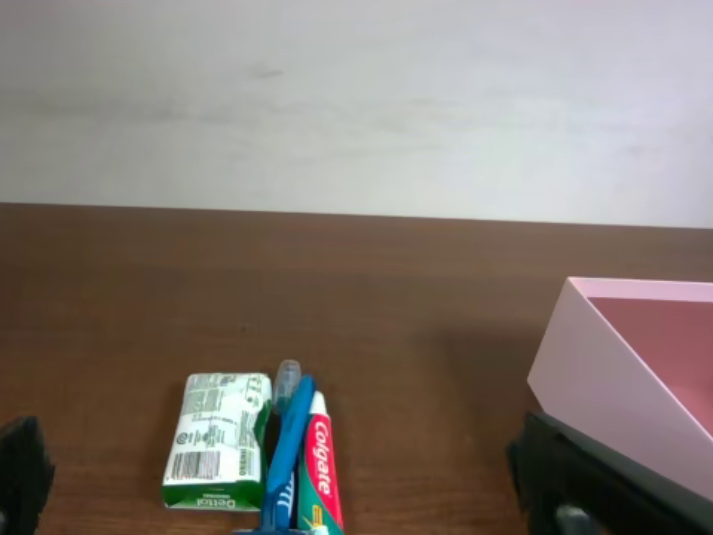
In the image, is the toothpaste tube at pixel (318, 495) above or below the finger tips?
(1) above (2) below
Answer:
2
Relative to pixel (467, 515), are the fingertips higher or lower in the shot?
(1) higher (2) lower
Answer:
1
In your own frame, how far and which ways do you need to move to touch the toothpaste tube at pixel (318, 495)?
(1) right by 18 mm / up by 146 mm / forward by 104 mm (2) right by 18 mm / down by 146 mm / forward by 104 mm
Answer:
2
